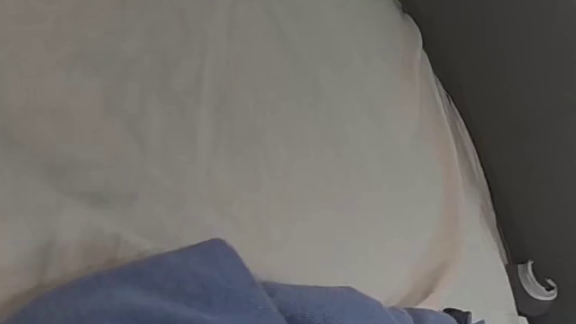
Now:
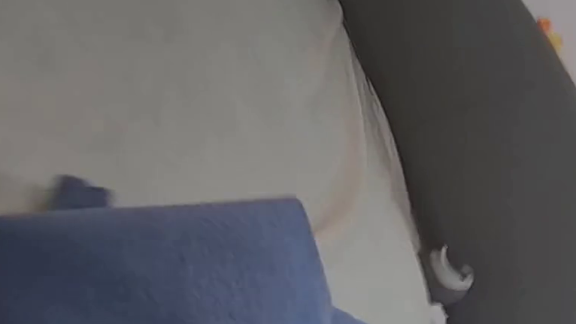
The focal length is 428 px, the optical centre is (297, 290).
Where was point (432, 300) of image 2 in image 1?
[519, 312]
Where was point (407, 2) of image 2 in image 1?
[479, 18]
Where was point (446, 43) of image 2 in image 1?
[520, 57]
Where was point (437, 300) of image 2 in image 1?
[523, 312]
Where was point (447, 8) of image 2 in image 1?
[517, 23]
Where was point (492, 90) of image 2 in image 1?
[568, 103]
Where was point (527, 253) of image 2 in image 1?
out of view
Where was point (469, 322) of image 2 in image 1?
out of view
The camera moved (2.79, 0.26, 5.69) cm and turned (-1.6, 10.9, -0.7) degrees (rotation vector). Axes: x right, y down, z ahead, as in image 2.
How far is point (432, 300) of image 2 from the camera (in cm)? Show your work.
Same point in image 1: (519, 312)
Lens distortion: too large to triangulate
Estimated depth ≈ 69.9 cm
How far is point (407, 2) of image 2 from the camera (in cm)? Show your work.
Same point in image 1: (479, 18)
Lens distortion: too large to triangulate
Estimated depth ≈ 101.2 cm
